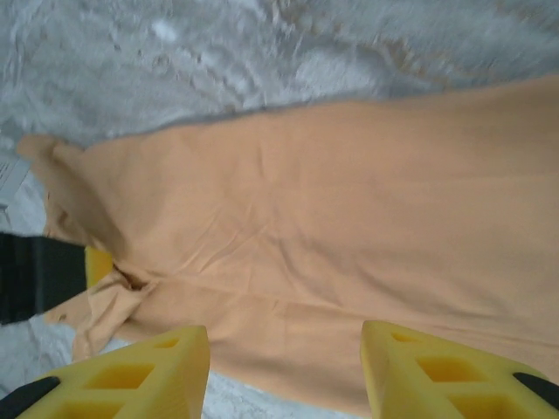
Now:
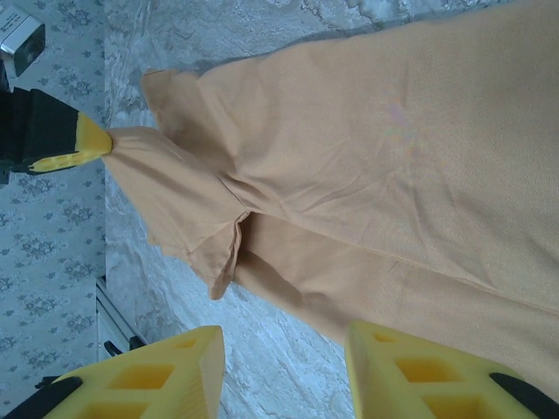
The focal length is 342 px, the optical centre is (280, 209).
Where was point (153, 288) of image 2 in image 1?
[47, 350]
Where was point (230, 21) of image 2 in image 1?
[111, 82]
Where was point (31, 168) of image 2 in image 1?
out of view
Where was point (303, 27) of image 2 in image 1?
[179, 94]
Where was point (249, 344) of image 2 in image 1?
hidden
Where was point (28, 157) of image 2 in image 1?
moved
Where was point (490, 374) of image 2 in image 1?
on the gripper
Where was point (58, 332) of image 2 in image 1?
out of view
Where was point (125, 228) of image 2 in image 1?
hidden
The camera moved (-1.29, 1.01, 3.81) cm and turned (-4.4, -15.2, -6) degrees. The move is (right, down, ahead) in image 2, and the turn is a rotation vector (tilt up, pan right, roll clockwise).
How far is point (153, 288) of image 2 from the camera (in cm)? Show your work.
Match in image 1: (47, 350)
Lens distortion: small
With the camera's turn undone = (47, 350) rotated by (4.4, 15.2, 6) degrees = (156, 288)
Shift in x = 156 − 153 = 3 px, too small to triangulate
Depth by eye ≈ 47.5 cm
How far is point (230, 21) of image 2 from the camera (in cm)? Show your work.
Match in image 1: (111, 82)
Lens distortion: small
With the camera's turn undone = (111, 82) rotated by (4.4, 15.2, 6) degrees = (224, 52)
Shift in y = 52 − 21 = 31 px
Pixels from centre = 52 − 209 = -157 px
Depth = (focal length × move down − pixels from centre × move ahead) / shift = (342 × 1.01 − (-157) × 3.81) / 31 = (345.42 − (-598.17)) / 31 = 943.59 / 31 = 30.4 cm
